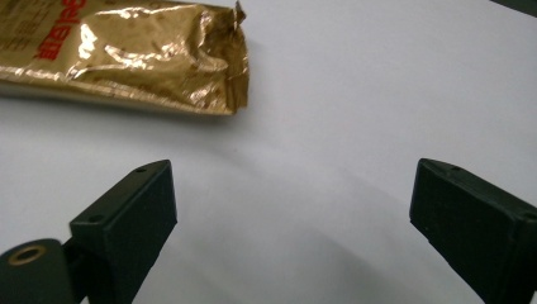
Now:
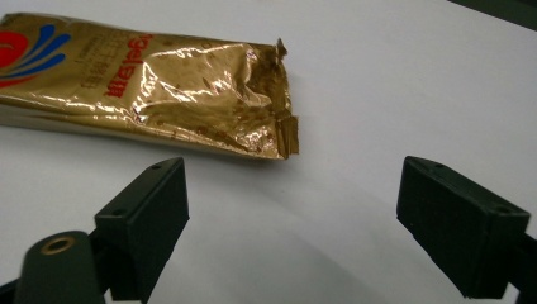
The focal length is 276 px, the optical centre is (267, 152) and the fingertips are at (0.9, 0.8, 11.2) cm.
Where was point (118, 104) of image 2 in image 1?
[51, 68]
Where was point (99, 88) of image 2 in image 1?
[27, 50]
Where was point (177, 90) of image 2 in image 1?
[122, 54]
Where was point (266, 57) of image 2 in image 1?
[223, 21]
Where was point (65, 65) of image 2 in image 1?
out of view
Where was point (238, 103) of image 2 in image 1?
[192, 68]
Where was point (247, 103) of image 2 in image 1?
[202, 68]
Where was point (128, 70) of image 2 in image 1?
[62, 30]
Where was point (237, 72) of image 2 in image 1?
[190, 36]
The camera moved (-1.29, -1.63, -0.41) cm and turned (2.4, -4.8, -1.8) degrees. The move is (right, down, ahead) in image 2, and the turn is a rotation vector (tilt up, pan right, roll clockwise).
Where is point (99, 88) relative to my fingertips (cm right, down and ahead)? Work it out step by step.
In image 1: (27, 50)
Lens distortion: small
With the camera's turn undone = (27, 50) rotated by (-2.4, 4.8, 1.8) degrees = (71, 62)
Shift in x = 71 − 99 = -28 px
Pixels from centre = 71 − 267 = -196 px
Depth = (focal length × move right − pixels from centre × move ahead) ÷ shift = (276 × (-1.29) − (-196) × (-0.41)) ÷ (-28) = (-356.04 − 80.36) ÷ (-28) = -436.4 ÷ (-28) = 15.6 cm
Right of the camera = (x − centre x) × depth ÷ focal length = (99 − 267) × 15.6 ÷ 276 = -9.5 cm
Down from the camera = (y − centre y) × depth ÷ focal length = (88 − 152) × 15.6 ÷ 276 = -3.6 cm
From the fingertips = (right, down, depth) − fingertips = (-9.5, -3.6, 15.6) − (0.9, 0.8, 11.2) = (-10.4, -4.4, 4.4) cm
Between the fingers? no
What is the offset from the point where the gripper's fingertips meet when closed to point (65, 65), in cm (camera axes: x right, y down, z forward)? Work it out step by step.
In image 1: out of view, so can't triangulate
Depth by eye ≈ 15.3 cm
Right of the camera = (x − centre x) × depth ÷ focal length = (65 − 267) × 15.3 ÷ 276 = -11.2 cm
Down from the camera = (y − centre y) × depth ÷ focal length = (65 − 152) × 15.3 ÷ 276 = -4.8 cm
From the fingertips = (right, down, depth) − fingertips = (-11.2, -4.8, 15.3) − (0.9, 0.8, 11.2) = (-12.1, -5.6, 4.1) cm
Between the fingers? no
